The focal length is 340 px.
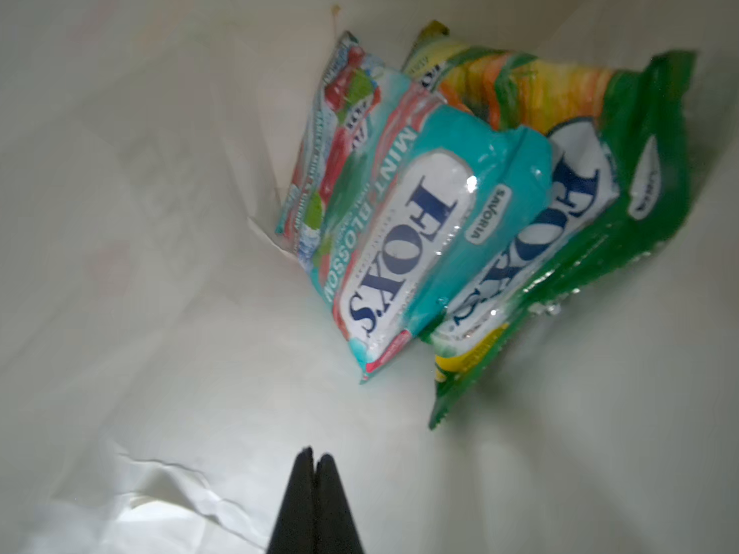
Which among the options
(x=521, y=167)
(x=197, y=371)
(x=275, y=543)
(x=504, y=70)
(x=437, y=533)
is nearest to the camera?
(x=275, y=543)

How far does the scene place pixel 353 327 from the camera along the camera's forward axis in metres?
0.193

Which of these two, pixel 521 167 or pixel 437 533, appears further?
pixel 437 533

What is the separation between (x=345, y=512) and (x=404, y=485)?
0.488 ft

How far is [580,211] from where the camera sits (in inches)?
5.51

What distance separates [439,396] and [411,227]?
0.283 ft

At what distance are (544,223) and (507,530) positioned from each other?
14.7 centimetres

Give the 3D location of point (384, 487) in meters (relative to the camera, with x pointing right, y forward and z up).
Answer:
(0.007, 0.201, -0.116)

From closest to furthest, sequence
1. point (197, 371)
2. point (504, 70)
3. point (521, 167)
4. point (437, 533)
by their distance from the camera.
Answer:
point (521, 167)
point (504, 70)
point (437, 533)
point (197, 371)

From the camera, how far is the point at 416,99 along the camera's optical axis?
15.7cm

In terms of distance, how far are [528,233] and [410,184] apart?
5.1 cm

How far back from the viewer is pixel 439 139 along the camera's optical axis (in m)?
0.144

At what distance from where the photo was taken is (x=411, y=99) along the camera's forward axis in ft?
0.519

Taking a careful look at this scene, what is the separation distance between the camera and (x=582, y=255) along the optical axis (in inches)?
5.74

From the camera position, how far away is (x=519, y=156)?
0.431 feet

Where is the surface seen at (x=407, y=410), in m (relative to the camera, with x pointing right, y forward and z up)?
(0.021, 0.211, -0.077)

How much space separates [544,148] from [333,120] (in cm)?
11.5

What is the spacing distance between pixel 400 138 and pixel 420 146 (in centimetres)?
1.4

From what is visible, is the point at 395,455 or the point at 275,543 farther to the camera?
the point at 395,455

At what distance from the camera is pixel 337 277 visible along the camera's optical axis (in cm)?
19.6

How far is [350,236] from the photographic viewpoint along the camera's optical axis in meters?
0.185

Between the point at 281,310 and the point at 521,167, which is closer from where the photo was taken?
the point at 521,167

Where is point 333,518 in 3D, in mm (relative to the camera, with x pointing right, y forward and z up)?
(-8, 67, -45)
